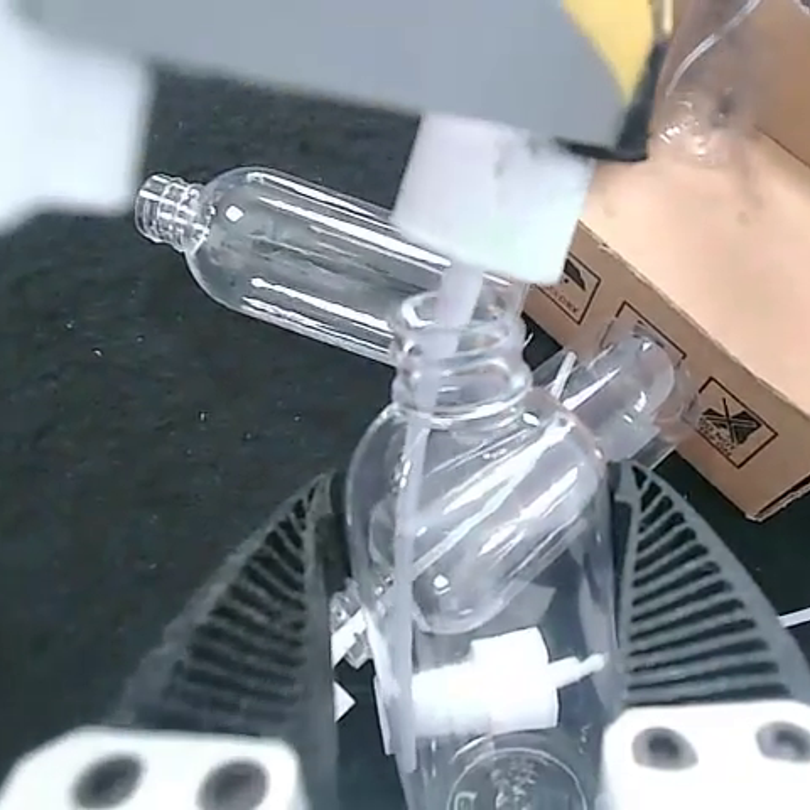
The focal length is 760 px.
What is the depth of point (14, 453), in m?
0.20
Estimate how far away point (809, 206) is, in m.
0.31
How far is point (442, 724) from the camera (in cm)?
12.2
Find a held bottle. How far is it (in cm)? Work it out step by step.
Location: (289, 260)
Endpoints: (259, 319), (308, 181)
Size in pixels = √((308 − 259)² + (319 − 181)²) = 146 px
True size ≈ 4.1 cm
Depth = focal length × true size ÷ size in pixels = 760 × 4.1 ÷ 146 = 21.3 cm
